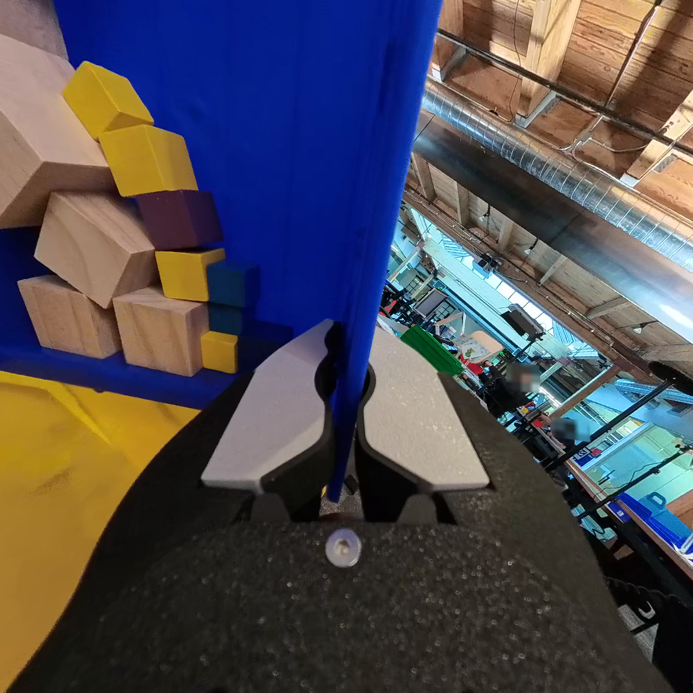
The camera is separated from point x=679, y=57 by 213.8 cm.
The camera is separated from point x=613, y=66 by 249.3 cm.
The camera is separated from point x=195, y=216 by 13.8 cm.
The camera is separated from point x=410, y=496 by 6.1 cm.
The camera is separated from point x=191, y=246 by 14.0 cm.
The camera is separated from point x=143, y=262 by 13.9 cm.
